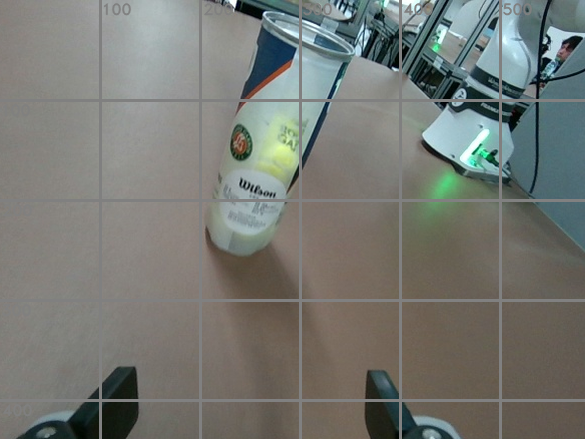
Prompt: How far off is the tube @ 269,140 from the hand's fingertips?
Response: 21 centimeters

